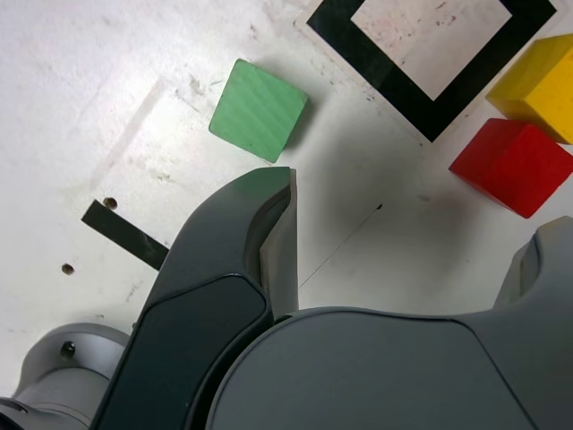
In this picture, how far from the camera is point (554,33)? About 19.6 cm.
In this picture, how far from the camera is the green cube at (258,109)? About 17.8 cm.
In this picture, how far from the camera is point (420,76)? About 20.6 cm.
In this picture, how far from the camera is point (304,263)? About 24.9 cm.
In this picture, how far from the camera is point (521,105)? About 18.4 cm.
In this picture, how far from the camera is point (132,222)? About 24.1 cm.
